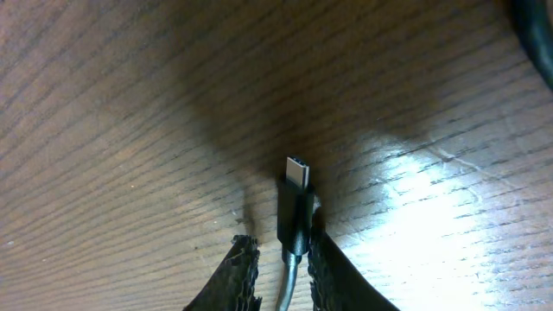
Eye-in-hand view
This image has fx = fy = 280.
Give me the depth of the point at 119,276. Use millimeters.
Approx. 136 mm.
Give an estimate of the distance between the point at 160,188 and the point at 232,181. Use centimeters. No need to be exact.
Approx. 3 cm.
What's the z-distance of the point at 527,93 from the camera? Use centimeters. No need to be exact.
Approx. 6 cm.
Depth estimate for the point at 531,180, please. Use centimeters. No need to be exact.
Approx. 7 cm.
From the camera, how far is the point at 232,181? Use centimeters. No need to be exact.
Approx. 9 cm.
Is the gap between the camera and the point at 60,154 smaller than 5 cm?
No.
